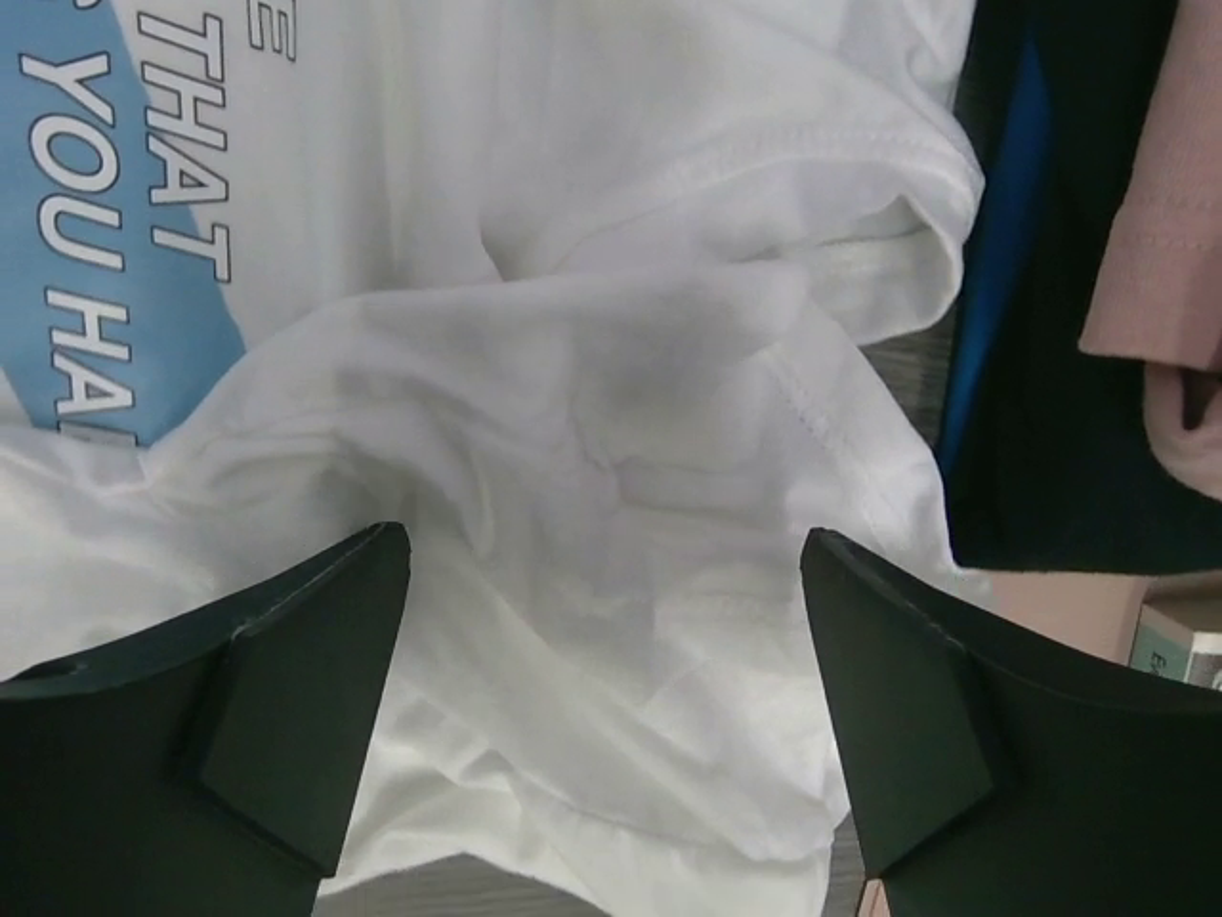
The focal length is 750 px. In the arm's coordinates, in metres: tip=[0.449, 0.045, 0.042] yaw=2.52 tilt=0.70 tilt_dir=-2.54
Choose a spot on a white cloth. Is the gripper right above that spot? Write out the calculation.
White cloth: pixel (608, 444)
Spot straight below the gripper: (596, 544)
Offset right in the image ~ 0.003 m
Offset up in the image ~ 0.020 m
Image right, in the arm's axes = (cos(yaw), sin(yaw)) = (cos(2.52), sin(2.52)) = (-0.813, 0.582)
Image up, in the arm's axes = (-sin(yaw), cos(yaw)) = (-0.582, -0.813)
Move = offset right * image right + offset up * image up = 0.003 * (-0.813, 0.582) + 0.020 * (-0.582, -0.813) = (-0.014, -0.015) m
Goal = tip + move = (0.449, 0.045) + (-0.014, -0.015) = (0.435, 0.030) m
Length of the move = sqrt((-0.014)**2 + (-0.015)**2) = 0.021 m
Lined up (within 0.02 m)? 0.021 >= 0.02, so no
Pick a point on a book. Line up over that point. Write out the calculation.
Book: pixel (1177, 644)
Spot straight below the gripper: (596, 544)
Offset right in the image ~ 0.171 m
Offset up in the image ~ -0.048 m
Image right, in the arm's axes = (cos(yaw), sin(yaw)) = (cos(2.52), sin(2.52)) = (-0.813, 0.582)
Image up, in the arm's axes = (-sin(yaw), cos(yaw)) = (-0.582, -0.813)
Move = offset right * image right + offset up * image up = 0.171 * (-0.813, 0.582) + (-0.048) * (-0.582, -0.813) = (-0.111, 0.139) m
Goal = tip + move = (0.449, 0.045) + (-0.111, 0.139) = (0.338, 0.184) m
Length of the move = sqrt((-0.111)**2 + 0.139**2) = 0.178 m
Lined up before the move (within 0.02 m)? 0.178 >= 0.02, so no
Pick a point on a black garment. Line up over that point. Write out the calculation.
Black garment: pixel (1058, 486)
Spot straight below the gripper: (596, 544)
Offset right in the image ~ 0.099 m
Offset up in the image ~ 0.009 m
Image right, in the arm's axes = (cos(yaw), sin(yaw)) = (cos(2.52), sin(2.52)) = (-0.813, 0.582)
Image up, in the arm's axes = (-sin(yaw), cos(yaw)) = (-0.582, -0.813)
Move = offset right * image right + offset up * image up = 0.099 * (-0.813, 0.582) + 0.009 * (-0.582, -0.813) = (-0.086, 0.050) m
Goal = tip + move = (0.449, 0.045) + (-0.086, 0.050) = (0.363, 0.095) m
Length of the move = sqrt((-0.086)**2 + 0.050**2) = 0.099 m
Lined up before the move (within 0.02 m)? 0.099 >= 0.02, so no
